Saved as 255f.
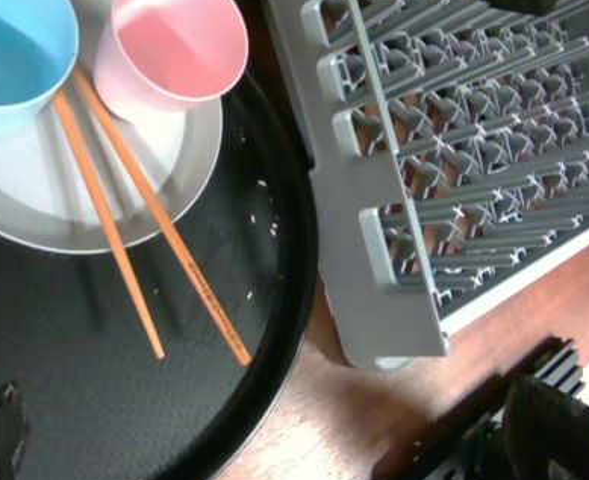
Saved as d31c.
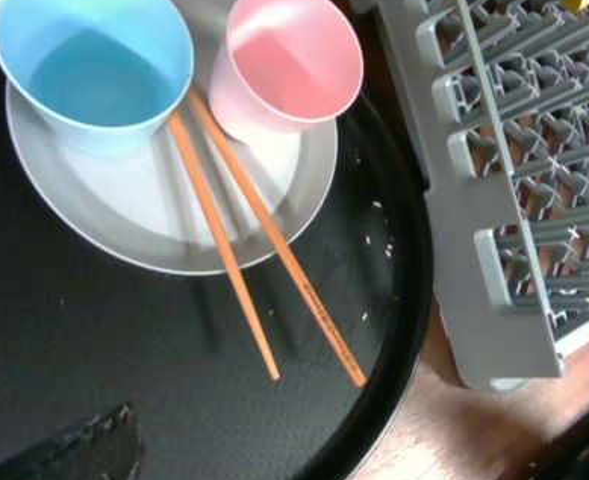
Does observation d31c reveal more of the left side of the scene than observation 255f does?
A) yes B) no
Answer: A
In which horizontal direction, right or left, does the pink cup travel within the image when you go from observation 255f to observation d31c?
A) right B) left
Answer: A
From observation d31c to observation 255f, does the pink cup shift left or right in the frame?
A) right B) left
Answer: B
